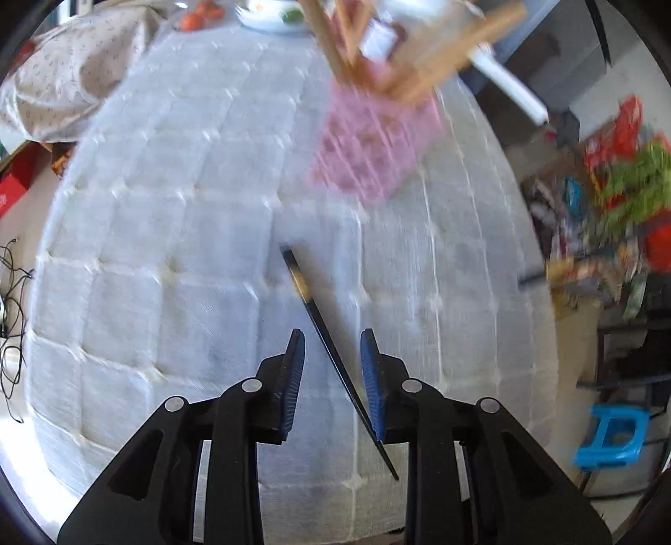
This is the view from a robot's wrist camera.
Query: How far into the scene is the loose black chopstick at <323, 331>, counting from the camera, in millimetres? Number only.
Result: 175
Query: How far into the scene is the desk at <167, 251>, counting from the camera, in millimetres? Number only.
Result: 161
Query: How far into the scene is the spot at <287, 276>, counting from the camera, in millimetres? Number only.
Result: 182
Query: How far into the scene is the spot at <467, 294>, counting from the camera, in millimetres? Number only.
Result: 222
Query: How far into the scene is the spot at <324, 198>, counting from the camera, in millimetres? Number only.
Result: 209
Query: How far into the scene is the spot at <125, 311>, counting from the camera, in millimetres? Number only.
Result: 139
